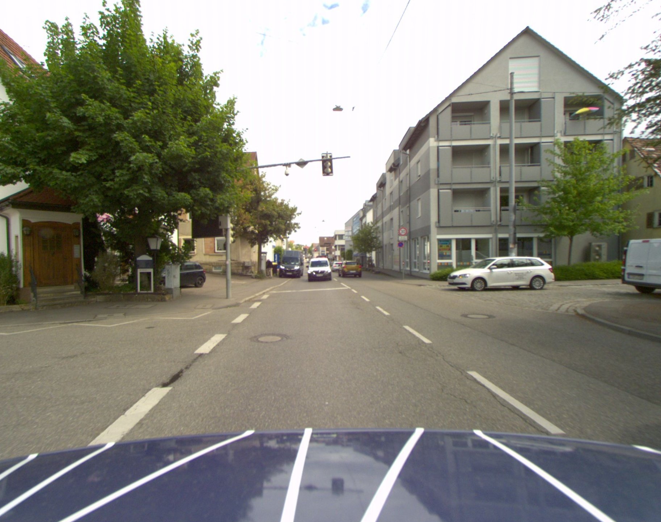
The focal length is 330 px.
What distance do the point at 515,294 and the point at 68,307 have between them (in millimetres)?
17345

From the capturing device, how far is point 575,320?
8.36 meters

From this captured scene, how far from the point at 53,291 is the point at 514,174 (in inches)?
874

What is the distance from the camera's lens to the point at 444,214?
73.9 ft

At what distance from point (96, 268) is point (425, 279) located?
20.0m

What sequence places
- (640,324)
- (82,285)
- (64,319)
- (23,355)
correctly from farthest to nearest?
(82,285)
(64,319)
(640,324)
(23,355)

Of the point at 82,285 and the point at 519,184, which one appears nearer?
the point at 82,285

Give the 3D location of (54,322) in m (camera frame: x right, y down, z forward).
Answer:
(-8.14, 1.80, 9.08)

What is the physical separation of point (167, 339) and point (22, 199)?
879 centimetres

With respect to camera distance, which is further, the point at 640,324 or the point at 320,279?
the point at 320,279

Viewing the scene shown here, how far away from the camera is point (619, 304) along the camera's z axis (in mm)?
11051

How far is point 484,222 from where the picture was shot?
22507 mm

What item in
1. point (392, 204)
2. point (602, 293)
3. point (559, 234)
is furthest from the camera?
point (392, 204)

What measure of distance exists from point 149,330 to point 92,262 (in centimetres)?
780

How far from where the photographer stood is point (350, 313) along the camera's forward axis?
10.3m

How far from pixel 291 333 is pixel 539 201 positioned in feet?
71.5

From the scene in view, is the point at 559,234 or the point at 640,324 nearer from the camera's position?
the point at 640,324

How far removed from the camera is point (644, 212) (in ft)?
71.2

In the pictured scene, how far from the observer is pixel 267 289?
18440 mm

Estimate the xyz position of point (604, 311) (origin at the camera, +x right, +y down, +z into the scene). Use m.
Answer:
(7.21, 1.35, 9.28)

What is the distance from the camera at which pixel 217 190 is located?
414 inches

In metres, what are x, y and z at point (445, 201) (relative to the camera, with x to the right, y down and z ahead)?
(7.48, -3.90, 22.50)

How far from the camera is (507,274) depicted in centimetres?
1426
